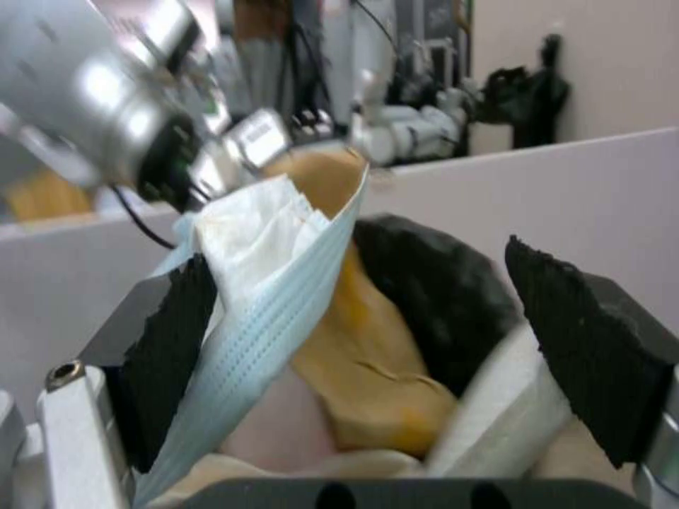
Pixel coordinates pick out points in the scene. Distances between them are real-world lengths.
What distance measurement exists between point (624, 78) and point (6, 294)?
1.479 meters

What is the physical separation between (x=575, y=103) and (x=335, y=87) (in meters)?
0.820

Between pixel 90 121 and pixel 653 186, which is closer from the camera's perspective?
pixel 90 121

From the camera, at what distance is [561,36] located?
119.3 centimetres

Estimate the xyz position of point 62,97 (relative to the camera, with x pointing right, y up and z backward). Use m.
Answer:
(-0.192, 0.079, -0.237)

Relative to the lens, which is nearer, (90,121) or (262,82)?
(90,121)

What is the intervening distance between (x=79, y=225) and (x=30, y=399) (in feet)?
0.818

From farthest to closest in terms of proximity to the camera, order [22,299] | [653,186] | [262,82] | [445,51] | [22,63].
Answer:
[445,51] → [262,82] → [653,186] → [22,299] → [22,63]

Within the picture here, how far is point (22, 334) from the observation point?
0.551 m

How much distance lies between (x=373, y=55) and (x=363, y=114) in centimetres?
12.8

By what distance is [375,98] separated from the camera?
945mm

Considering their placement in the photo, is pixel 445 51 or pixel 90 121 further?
pixel 445 51

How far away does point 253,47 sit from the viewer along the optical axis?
5.727 feet

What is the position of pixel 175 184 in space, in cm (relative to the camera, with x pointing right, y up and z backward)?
(-12.8, 3.9, -26.7)

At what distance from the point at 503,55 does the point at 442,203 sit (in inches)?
46.97

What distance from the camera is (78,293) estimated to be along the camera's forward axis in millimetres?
552

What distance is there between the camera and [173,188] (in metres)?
0.269

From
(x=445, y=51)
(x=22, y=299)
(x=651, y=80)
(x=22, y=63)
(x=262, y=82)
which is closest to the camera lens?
(x=22, y=63)

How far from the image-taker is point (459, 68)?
2.268m

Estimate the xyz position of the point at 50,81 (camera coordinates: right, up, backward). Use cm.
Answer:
(-19.6, 8.6, -23.3)

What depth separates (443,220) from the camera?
63.4cm

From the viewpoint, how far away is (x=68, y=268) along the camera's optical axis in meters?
0.542

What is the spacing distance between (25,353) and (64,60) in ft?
1.682
